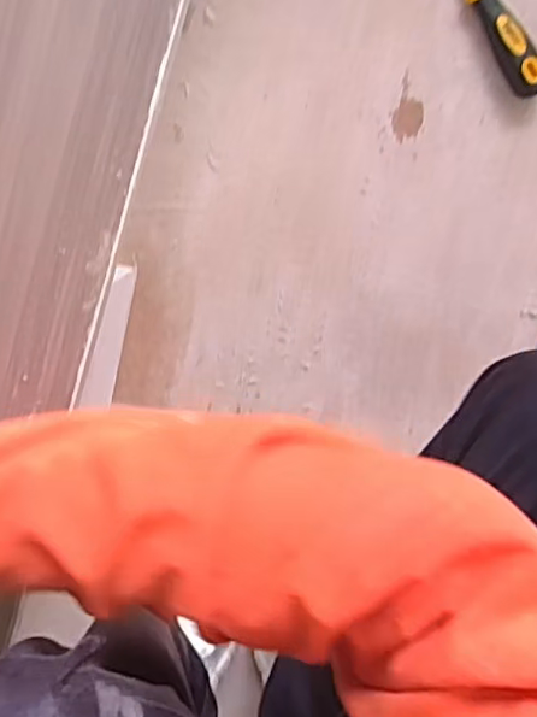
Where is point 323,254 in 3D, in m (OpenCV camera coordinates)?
(0.049, -0.095, 0.634)

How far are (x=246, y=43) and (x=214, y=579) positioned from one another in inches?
19.12

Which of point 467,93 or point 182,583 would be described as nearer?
point 182,583

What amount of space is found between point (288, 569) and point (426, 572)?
4.7 centimetres

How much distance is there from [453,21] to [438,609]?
0.535m

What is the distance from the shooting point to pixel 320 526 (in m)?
0.254

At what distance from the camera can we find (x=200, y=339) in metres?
0.641

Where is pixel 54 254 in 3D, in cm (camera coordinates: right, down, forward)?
(-10.1, -4.9, 32.6)

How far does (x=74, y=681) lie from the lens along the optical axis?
244mm

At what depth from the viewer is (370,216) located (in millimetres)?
633

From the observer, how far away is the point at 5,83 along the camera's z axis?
1.015 feet

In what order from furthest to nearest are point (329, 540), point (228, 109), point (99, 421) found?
point (228, 109)
point (99, 421)
point (329, 540)

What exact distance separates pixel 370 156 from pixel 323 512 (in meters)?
0.441

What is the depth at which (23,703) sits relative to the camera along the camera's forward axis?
0.226 metres

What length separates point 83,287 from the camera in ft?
1.085

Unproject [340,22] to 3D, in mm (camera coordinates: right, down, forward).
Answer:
(62, -293, 596)

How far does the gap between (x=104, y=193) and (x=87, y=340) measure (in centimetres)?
7.0

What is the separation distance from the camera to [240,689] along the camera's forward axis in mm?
695

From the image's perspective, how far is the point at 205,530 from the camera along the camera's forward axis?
0.847 feet

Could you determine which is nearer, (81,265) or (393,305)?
(81,265)

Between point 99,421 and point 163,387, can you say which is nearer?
point 99,421

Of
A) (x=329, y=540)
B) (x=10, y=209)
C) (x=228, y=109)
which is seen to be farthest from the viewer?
(x=228, y=109)

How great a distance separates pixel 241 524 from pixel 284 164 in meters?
0.424
